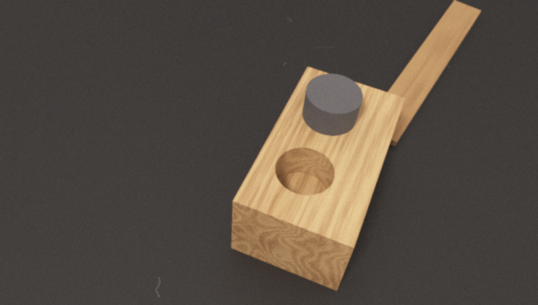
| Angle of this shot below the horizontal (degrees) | 50 |
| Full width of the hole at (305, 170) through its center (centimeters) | 3 |
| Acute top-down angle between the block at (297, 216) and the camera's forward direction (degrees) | 17 |
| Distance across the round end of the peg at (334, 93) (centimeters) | 3 |
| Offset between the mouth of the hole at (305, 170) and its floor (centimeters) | 2 |
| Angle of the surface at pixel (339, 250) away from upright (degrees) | 0 |
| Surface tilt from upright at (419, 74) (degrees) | 90 |
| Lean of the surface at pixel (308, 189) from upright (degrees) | 90 |
